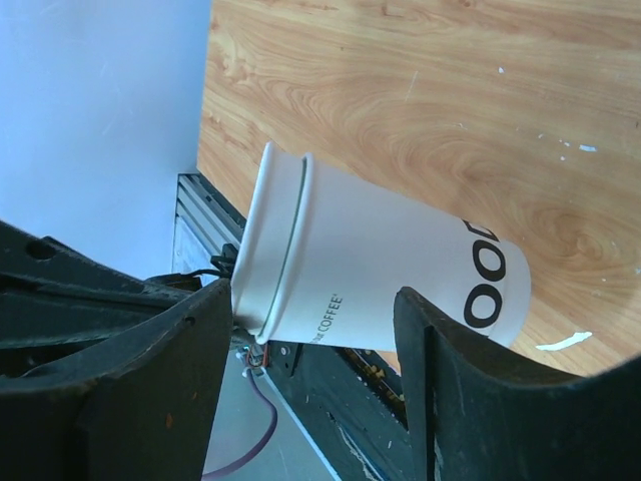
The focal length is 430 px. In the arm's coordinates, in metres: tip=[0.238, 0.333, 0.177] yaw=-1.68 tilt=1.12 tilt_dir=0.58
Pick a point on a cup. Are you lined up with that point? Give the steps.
Cup: pixel (380, 272)
Where the gripper would land if lowered straight down: (368, 280)
Error right in the picture ≈ -0.001 m
Error up in the picture ≈ 0.002 m
Picture right, in the arm's axes = (cos(yaw), sin(yaw)) = (cos(-1.68), sin(-1.68)) = (-0.109, -0.994)
Picture up, in the arm's axes = (-sin(yaw), cos(yaw)) = (0.994, -0.109)
Move = error right * picture right + error up * picture up = -0.001 * (-0.109, -0.994) + 0.002 * (0.994, -0.109) = (0.002, 0.001) m
New position = tip + move = (0.238, 0.333) + (0.002, 0.001) = (0.240, 0.334) m
Length of the move = sqrt(0.002^2 + 0.001^2) = 0.002 m
Lined up (within 0.02 m)? 0.002 < 0.02, so yes
